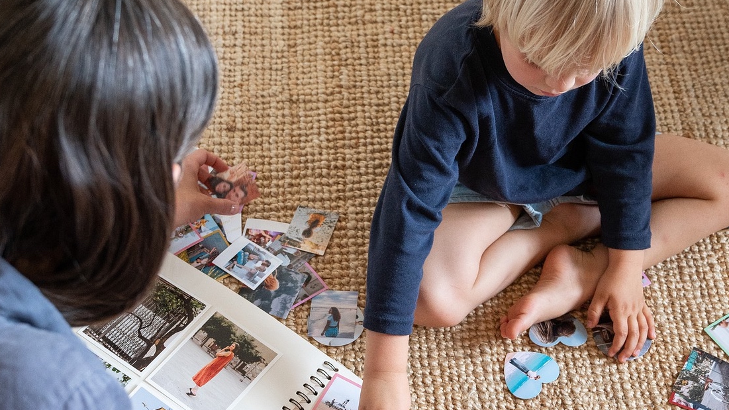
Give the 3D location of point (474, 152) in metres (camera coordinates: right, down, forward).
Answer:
(0.14, -0.07, 0.82)

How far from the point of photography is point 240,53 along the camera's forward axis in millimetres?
1165

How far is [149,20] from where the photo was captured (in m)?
0.44

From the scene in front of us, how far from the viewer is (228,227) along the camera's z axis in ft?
3.26

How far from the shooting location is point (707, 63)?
1.16 m

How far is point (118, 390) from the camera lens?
514 millimetres

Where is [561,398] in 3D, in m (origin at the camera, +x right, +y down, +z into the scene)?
(0.26, 0.26, 0.87)

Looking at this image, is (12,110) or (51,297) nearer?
(12,110)

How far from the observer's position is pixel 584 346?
91 cm

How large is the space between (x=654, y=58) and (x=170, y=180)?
0.98 m

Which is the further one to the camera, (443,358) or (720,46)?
(720,46)

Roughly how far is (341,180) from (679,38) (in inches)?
26.4

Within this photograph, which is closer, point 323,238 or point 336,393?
point 336,393

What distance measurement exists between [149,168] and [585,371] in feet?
2.20

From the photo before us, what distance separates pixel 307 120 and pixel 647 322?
61 centimetres

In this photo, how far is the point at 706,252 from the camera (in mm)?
986

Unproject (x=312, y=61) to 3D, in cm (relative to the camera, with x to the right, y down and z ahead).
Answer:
(-9, -25, 116)

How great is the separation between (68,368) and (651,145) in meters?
0.74

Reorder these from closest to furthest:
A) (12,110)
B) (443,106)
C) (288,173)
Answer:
(12,110), (443,106), (288,173)

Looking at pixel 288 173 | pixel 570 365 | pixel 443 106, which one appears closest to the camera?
pixel 443 106

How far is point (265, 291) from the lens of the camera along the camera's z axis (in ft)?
3.08

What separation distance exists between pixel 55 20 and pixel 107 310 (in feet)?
0.77

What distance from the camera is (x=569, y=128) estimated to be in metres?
0.82
